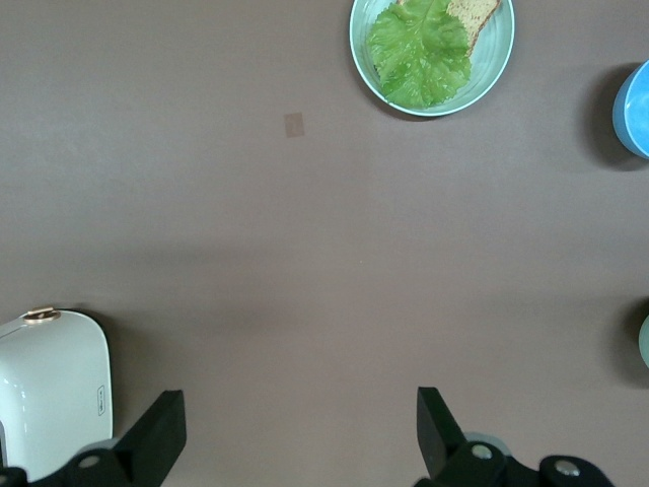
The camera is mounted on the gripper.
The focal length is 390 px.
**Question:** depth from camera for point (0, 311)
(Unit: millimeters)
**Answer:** 560 mm.

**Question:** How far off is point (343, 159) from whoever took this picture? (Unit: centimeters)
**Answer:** 51.8 cm.

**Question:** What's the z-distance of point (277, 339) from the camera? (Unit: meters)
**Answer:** 0.558 m.

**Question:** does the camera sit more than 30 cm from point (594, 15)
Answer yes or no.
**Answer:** Yes.

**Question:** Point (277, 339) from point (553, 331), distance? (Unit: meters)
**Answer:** 0.389 m.

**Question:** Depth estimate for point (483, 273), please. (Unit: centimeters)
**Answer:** 53.8 cm.

